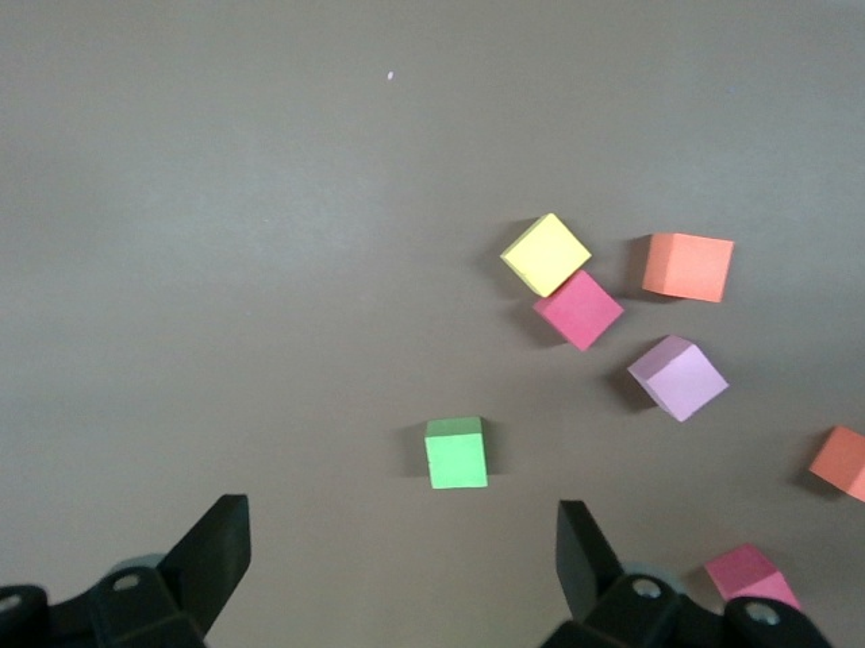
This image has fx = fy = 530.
(1) To extend this photo's scene beyond the small matte pink foam cube at x=581, y=311, continuing away from the gripper, should I add canvas on the right or left edge?
Solution: Right.
(2) Which direction, left or right, would the small matte pink foam cube at x=581, y=311 travel in this view if relocated farther from the gripper on the same side?
Solution: Right.
